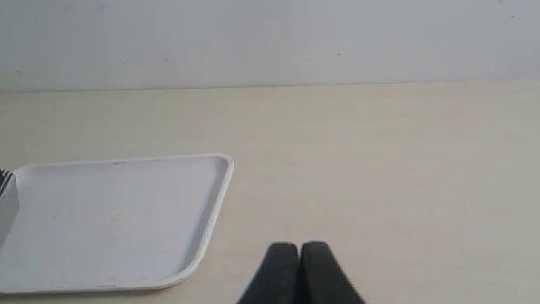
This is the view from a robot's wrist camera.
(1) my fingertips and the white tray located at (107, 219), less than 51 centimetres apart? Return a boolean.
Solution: True
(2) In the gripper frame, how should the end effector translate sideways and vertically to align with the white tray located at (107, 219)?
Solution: Left: 17.2 centimetres / down: 16.8 centimetres
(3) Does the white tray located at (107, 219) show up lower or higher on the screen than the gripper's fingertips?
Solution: Higher
